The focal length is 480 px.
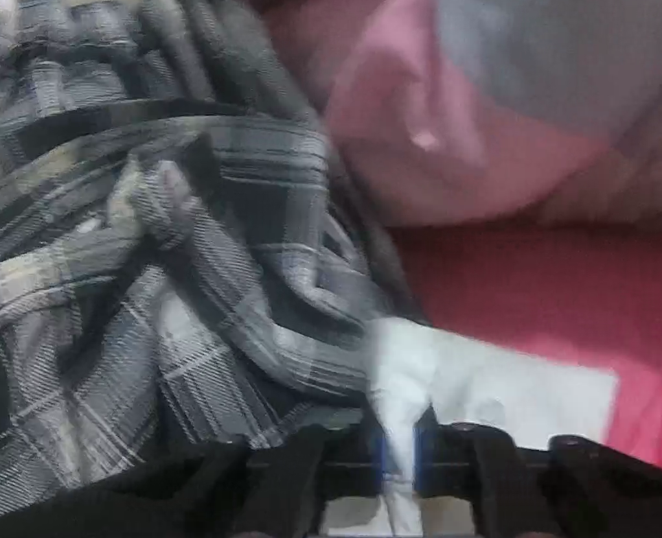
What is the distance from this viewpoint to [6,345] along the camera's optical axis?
4.96 inches

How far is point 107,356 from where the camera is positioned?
0.144m

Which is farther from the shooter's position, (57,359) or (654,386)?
(654,386)

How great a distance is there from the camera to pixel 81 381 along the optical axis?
5.39 inches

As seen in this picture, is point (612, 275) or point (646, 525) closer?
point (646, 525)

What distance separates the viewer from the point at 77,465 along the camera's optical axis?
0.416 feet

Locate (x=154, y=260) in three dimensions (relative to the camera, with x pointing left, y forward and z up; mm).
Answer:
(61, 160, 3)

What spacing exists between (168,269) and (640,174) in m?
0.201

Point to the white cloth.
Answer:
(456,372)

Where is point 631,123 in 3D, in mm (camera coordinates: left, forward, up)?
(-113, 153, 57)

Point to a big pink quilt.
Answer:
[586, 74]

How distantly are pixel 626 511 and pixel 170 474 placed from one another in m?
0.077

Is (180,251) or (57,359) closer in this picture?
(57,359)

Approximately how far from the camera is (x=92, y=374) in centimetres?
14.0

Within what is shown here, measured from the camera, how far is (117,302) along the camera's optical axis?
5.94 inches

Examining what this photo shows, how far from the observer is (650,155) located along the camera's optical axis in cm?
16.8

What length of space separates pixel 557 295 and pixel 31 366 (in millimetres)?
240

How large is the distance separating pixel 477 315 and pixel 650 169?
0.372 feet

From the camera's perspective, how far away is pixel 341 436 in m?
0.100

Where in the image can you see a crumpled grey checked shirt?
(67, 235)
